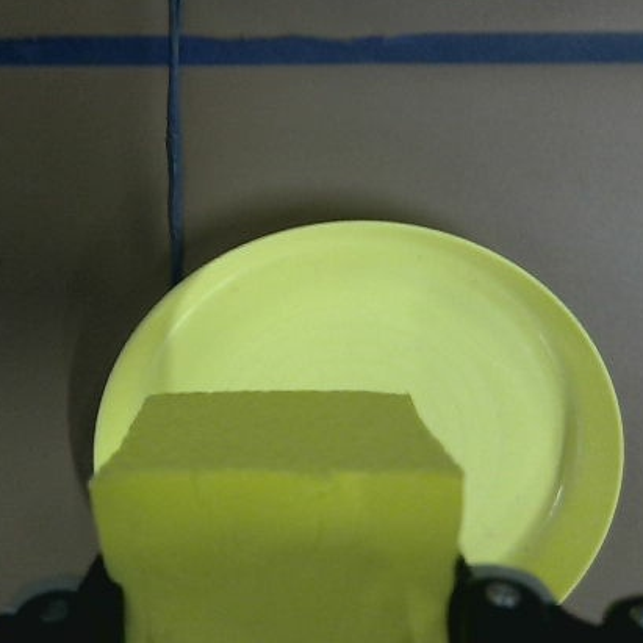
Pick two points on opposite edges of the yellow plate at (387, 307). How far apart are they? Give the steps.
Real size ~ 16.9 cm
Edges: (149, 315), (622, 450)
Size in pixels = sqrt((622 - 149)**2 + (450 - 315)**2) = 492 px
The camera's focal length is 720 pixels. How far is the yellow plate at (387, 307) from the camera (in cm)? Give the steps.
Distance = focal length * real size / size in pixels = 720 * 16.9 / 492 = 24.7 cm
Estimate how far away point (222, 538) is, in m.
0.114
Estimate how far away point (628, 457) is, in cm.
26.8
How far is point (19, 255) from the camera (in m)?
0.263
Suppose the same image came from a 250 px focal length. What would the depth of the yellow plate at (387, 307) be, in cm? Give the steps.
Distance = focal length * real size / size in pixels = 250 * 16.9 / 492 = 8.6 cm
